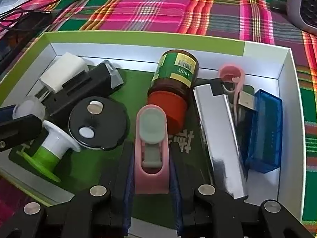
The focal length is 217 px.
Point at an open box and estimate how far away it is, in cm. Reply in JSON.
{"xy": [287, 83], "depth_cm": 13.4}
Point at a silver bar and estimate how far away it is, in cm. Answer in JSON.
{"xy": [217, 135], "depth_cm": 12.1}
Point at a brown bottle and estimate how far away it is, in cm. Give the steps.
Position in the image: (174, 83)
Endpoints: (150, 85), (189, 96)
Span in the image = √((189 − 150)² + (96 − 85)²) = 41 px
Actual span ≈ 2.6 cm
Depth = focal length × actual span ÷ span in the image = 217 × 2.6 ÷ 41 = 13.8 cm
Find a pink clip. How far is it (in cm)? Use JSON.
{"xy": [151, 150], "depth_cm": 11.0}
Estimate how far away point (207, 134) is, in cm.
12.3
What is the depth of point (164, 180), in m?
0.100
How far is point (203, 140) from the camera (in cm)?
12.5
